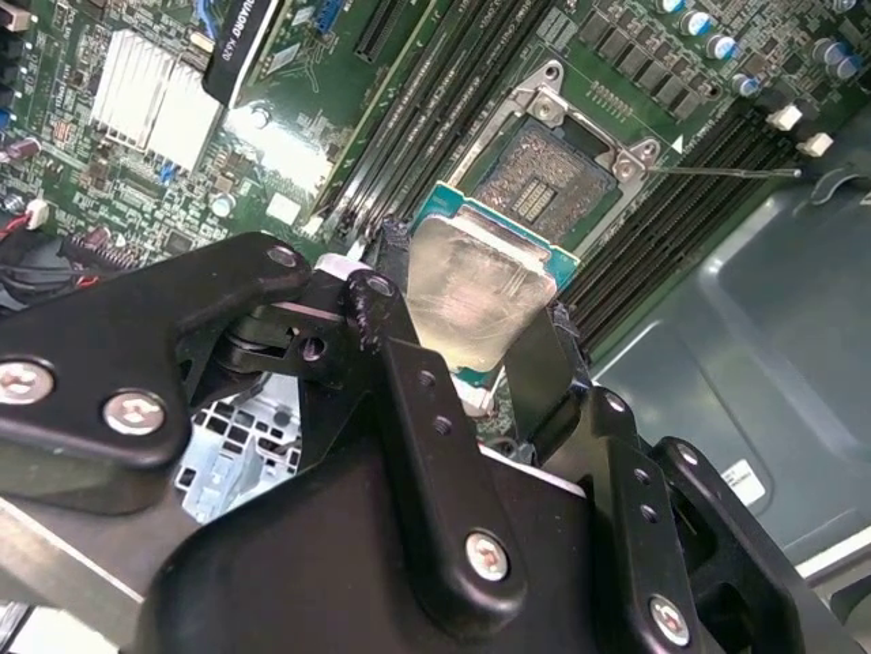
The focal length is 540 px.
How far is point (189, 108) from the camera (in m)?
0.220
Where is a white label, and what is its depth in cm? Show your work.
Pixel: (742, 480)
Opposite edges: (732, 466), (755, 500)
Apparent size = sqrt((755 - 732)^2 + (500 - 466)^2) = 41 px
Actual size ≈ 1.4 cm
Depth = focal length * actual size / apparent size = 540 * 1.4 / 41 = 18.4 cm
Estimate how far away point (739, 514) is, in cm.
10.0
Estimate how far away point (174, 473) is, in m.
0.063
